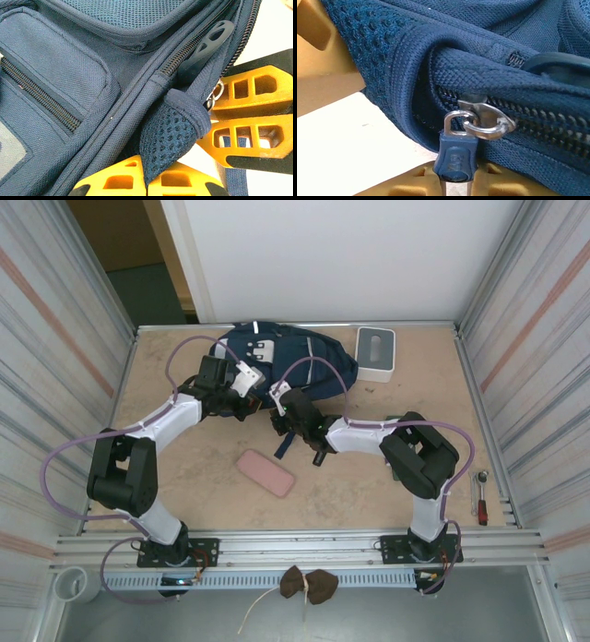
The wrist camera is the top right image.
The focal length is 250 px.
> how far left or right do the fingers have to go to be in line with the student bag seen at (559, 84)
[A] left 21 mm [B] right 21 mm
B
